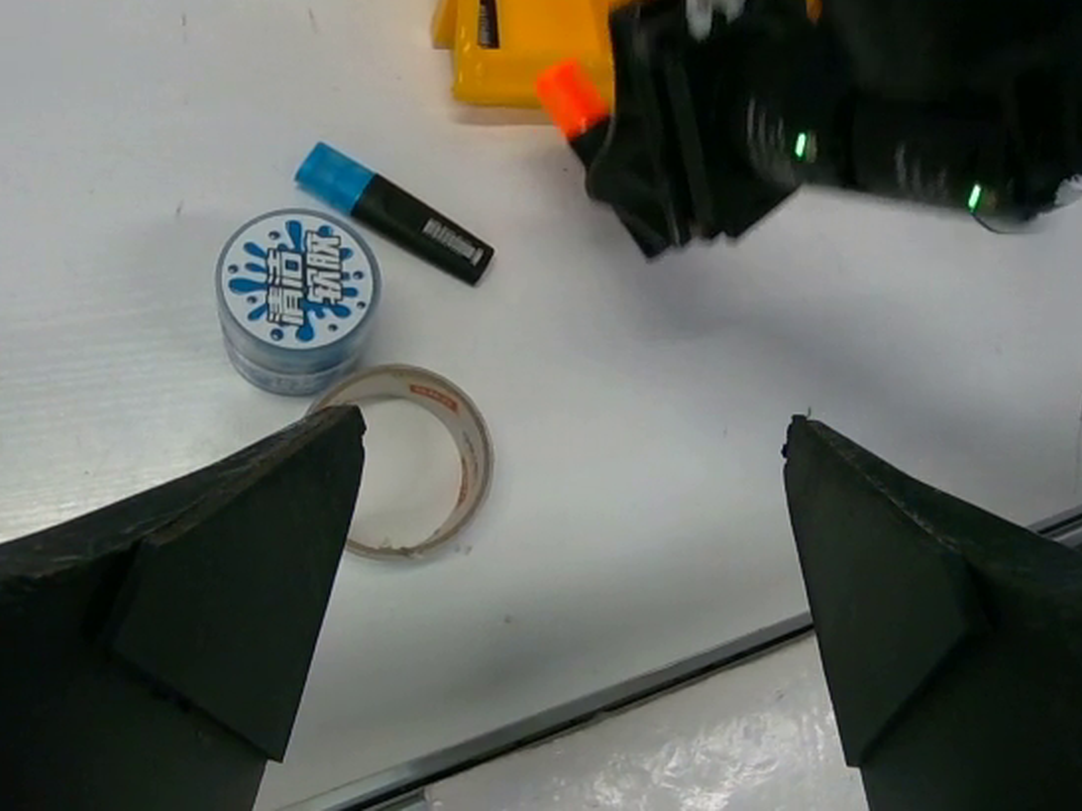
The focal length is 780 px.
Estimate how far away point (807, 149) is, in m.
0.260
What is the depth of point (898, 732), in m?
0.091
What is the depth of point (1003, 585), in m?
0.068
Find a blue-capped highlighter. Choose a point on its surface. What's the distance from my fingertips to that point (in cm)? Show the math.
Where the fingertips would meet: at (568, 429), depth ~ 14.9 cm
Blue-capped highlighter: at (377, 205), depth ~ 39.2 cm
Ahead = object depth - fingertip depth = 39.2 - 14.9 = 24.3 cm
Right of the fingertips ~ -10.6 cm
Down from the fingertips ~ -8.6 cm
Total distance = sqrt(ahead**2 + right**2 + down**2) = sqrt(24.3**2 + (-10.6)**2 + (-8.6)**2) = 27.9 cm
